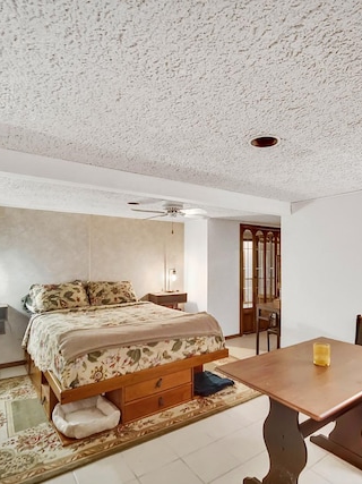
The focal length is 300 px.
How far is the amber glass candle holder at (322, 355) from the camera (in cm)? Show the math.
Endpoints: (321, 343), (321, 367)
Real size: about 15.6 cm
Size in pixels = 367 - 343 = 24 px
Distance from the camera = focal length * real size / size in pixels = 300 * 15.6 / 24 = 195.0 cm
